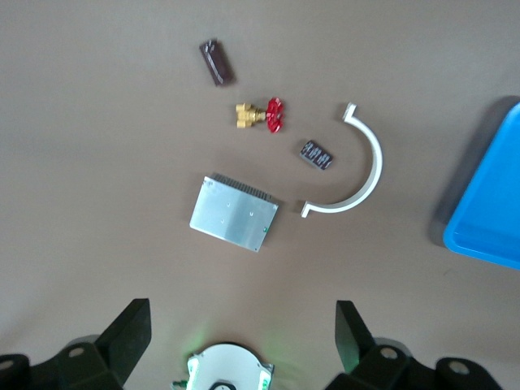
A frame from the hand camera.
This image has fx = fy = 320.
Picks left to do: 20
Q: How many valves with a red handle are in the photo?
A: There is one valve with a red handle.
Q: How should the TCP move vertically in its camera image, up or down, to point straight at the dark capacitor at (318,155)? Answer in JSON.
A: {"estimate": "up"}
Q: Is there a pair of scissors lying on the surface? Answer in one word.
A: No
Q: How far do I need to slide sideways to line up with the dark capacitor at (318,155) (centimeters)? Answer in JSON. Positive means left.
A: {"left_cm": -9.7}
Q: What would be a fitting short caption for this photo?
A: Assorted hardware parts below a robot gripper
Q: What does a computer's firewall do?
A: It monitors network traffic and blocks connections that its rules don't allow.
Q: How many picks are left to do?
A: 20 picks
